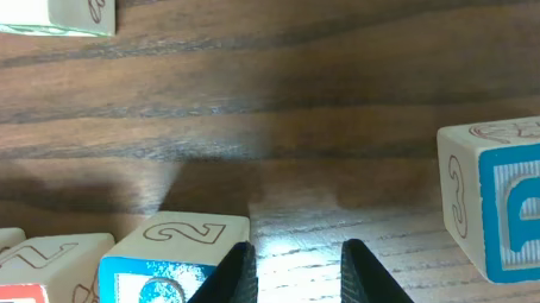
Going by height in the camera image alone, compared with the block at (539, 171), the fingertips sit lower.
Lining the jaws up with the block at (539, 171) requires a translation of 50 mm right and 31 mm up.
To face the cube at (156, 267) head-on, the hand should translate 31 mm left and 5 mm up.
